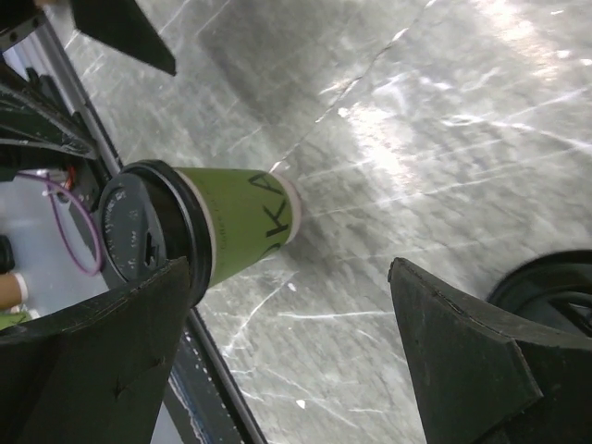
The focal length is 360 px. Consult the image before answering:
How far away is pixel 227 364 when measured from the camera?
37.0cm

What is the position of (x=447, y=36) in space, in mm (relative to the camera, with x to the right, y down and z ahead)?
(79, -101, 198)

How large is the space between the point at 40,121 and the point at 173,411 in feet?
1.255

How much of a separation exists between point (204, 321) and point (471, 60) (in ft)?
1.082

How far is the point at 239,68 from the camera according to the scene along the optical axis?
11.49 inches

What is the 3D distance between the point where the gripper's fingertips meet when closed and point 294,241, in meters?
0.139

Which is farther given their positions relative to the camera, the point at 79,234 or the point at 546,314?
the point at 79,234

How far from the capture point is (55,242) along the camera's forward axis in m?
0.585

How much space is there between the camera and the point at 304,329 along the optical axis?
29.8 cm

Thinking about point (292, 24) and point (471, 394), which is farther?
point (292, 24)

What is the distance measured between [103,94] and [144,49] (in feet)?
0.715

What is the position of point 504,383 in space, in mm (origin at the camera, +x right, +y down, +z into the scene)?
(37, 30, 65)

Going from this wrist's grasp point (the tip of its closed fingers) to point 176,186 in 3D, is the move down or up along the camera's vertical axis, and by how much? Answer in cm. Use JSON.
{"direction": "up", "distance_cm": 3.6}

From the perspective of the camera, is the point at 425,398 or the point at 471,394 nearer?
the point at 471,394

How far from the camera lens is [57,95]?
1.605 ft

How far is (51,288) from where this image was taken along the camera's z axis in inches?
24.99

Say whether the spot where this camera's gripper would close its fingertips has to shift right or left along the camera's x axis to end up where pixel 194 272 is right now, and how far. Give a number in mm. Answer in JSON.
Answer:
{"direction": "left", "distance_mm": 50}

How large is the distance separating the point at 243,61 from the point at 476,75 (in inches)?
6.93

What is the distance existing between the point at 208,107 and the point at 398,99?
175 mm

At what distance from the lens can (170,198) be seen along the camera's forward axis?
0.187m

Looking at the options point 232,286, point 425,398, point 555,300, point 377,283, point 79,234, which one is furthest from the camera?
point 79,234

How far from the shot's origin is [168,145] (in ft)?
1.196

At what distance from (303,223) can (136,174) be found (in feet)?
0.421

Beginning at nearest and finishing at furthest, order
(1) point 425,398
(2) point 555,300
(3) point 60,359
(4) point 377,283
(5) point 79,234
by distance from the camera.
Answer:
(3) point 60,359, (1) point 425,398, (2) point 555,300, (4) point 377,283, (5) point 79,234

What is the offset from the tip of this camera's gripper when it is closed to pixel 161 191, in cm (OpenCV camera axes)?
(-6.8, -3.3, 3.8)

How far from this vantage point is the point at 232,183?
0.226 meters

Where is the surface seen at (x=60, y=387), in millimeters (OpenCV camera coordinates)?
(-47, 33, 70)
